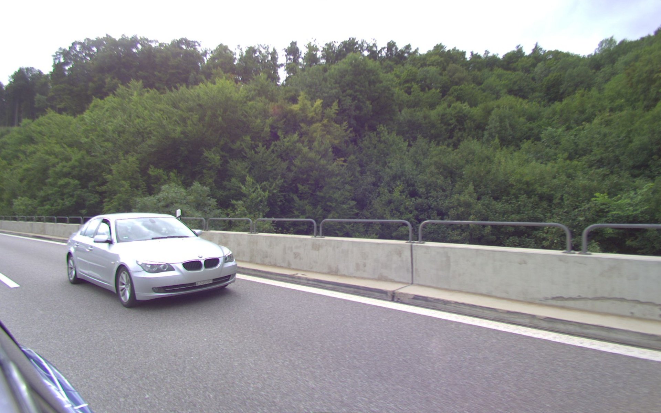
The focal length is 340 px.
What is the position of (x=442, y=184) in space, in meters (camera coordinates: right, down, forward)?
(11.31, -1.97, 33.01)

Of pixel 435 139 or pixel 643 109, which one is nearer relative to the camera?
pixel 643 109

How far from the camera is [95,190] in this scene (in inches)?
1214

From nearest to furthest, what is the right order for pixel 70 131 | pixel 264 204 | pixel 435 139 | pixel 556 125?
pixel 264 204 → pixel 70 131 → pixel 556 125 → pixel 435 139

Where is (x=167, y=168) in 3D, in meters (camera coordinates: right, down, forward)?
(-14.02, -3.15, 30.41)

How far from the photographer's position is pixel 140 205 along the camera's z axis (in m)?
20.9

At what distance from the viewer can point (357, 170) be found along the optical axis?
3842 centimetres

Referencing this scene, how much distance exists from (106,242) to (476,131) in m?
58.5

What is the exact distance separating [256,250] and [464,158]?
33.4 m

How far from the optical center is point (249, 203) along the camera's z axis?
72.5 ft

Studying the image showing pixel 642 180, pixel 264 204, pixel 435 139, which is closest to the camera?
pixel 264 204

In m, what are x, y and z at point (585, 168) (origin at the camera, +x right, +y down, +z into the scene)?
(25.07, -3.43, 33.15)

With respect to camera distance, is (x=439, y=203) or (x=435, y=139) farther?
(x=435, y=139)

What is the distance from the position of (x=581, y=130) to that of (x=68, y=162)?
2421 inches

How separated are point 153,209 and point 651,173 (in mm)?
40499

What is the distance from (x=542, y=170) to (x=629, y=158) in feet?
37.4

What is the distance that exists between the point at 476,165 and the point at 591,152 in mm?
15863

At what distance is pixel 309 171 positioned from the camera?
30393 mm

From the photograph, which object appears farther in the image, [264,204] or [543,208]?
[543,208]

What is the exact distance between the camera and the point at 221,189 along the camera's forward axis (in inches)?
1237

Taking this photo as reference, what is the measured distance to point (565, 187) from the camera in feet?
91.0

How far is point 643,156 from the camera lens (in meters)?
31.5

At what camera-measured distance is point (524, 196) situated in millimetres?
29322
